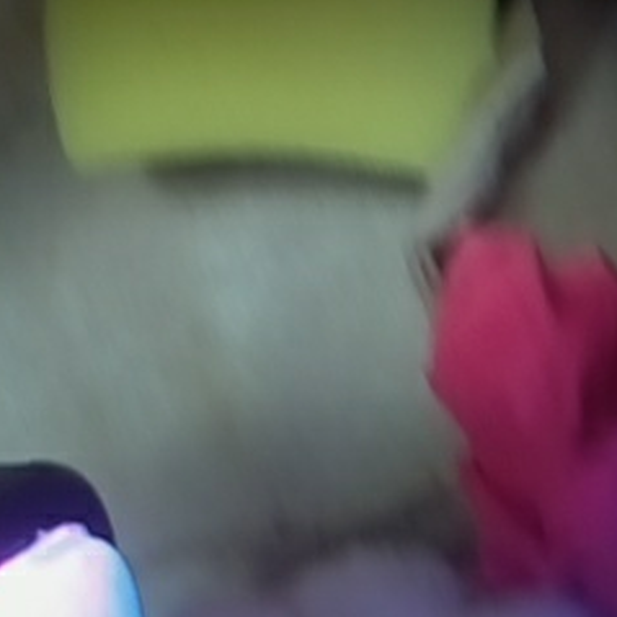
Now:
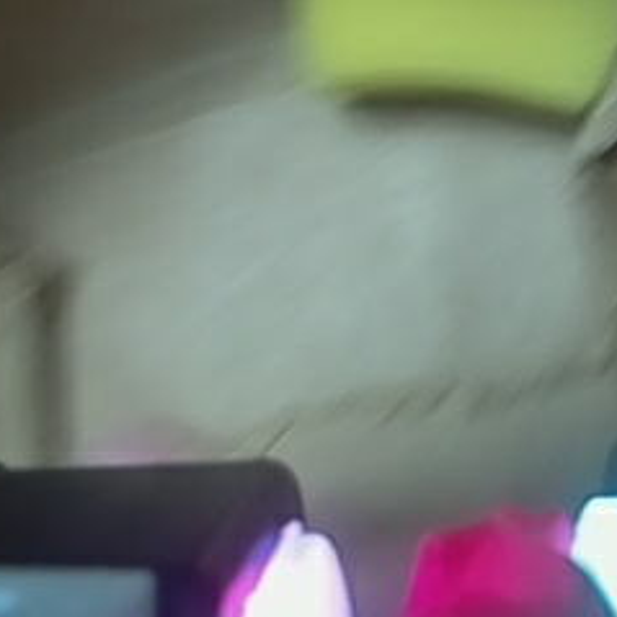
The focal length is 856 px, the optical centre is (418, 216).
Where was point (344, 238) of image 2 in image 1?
[141, 344]
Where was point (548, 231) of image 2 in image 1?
[396, 316]
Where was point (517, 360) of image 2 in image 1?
[368, 479]
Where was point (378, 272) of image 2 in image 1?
[186, 383]
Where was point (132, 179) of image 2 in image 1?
out of view
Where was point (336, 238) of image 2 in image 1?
[131, 344]
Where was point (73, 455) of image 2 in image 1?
out of view
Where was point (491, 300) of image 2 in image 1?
[331, 408]
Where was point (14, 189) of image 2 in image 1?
out of view
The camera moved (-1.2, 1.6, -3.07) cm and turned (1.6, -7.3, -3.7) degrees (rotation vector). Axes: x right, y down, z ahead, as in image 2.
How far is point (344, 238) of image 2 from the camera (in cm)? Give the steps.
Match in image 1: (141, 344)
Lens distortion: small
With the camera's turn undone = (141, 344) rotated by (-1.6, 7.3, 3.7) degrees = (248, 350)
Parallax in y = 350 - 238 = 112 px
Pixels from centre = 350 - 216 = 134 px
Depth = (focal length · move down - pixels from centre · move ahead) / parallax = (856 · 1.6 - 134 · (-3.07)) / 112 = (1369.6 - (-411.38)) / 112 = 1780.98 / 112 = 15.9 cm
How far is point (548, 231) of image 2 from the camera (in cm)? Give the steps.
Match in image 1: (396, 316)
Lens distortion: small
With the camera's turn undone = (396, 316) rotated by (-1.6, 7.3, 3.7) degrees = (498, 343)
Parallax in y = 343 - 231 = 112 px
Pixels from centre = 343 - 216 = 127 px
Depth = (focal length · move down - pixels from centre · move ahead) / parallax = (856 · 1.6 - 127 · (-3.07)) / 112 = (1369.6 - (-389.89)) / 112 = 1759.49 / 112 = 15.7 cm
